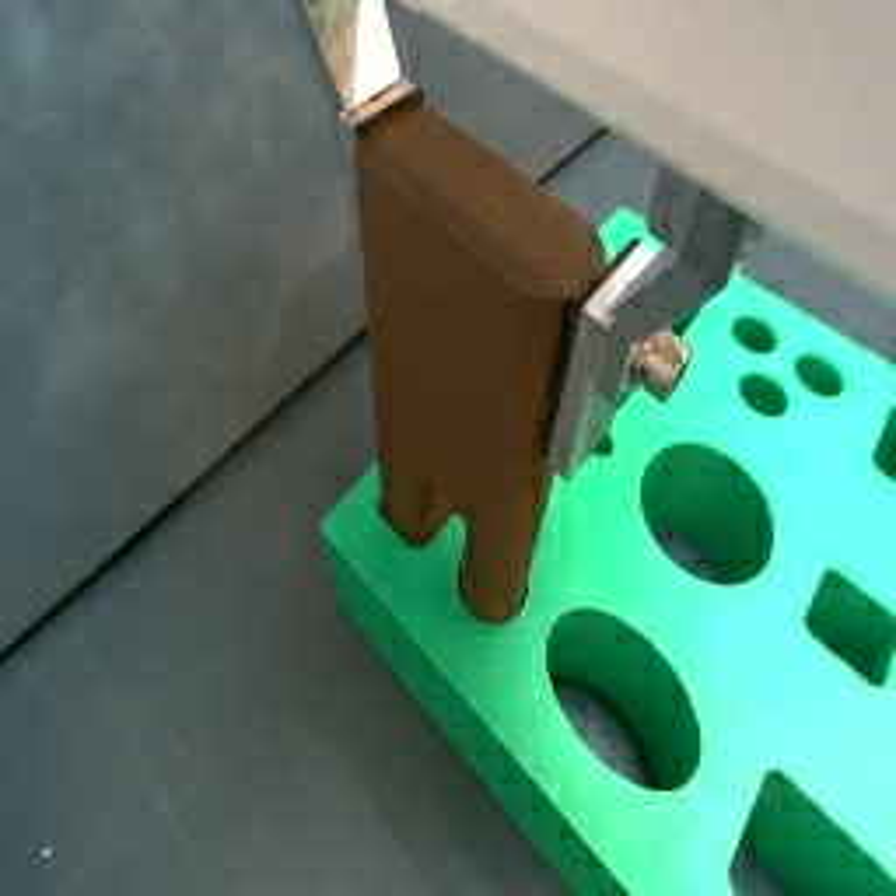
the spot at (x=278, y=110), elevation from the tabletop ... 9 centimetres.
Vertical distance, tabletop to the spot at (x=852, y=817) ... 5 centimetres.
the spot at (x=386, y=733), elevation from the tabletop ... 0 centimetres.
